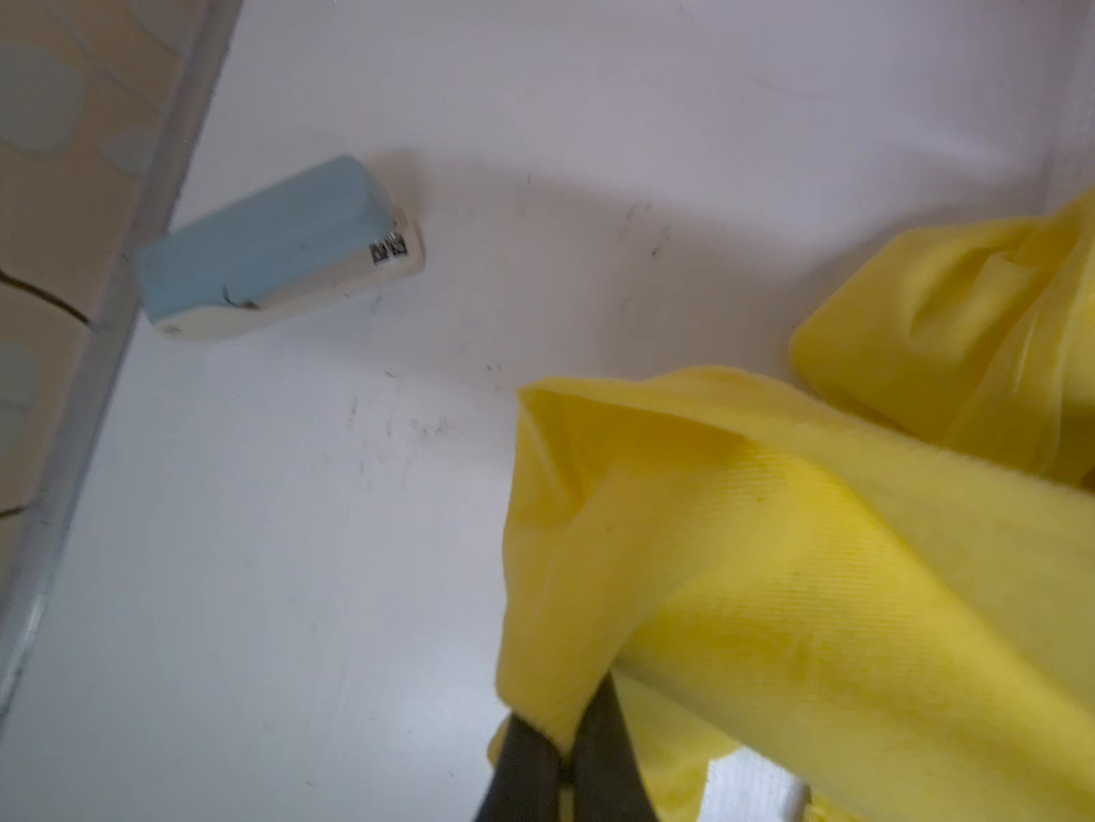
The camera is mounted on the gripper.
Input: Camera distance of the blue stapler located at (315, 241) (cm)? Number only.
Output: 23.9
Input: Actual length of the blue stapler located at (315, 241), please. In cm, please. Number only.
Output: 14.2
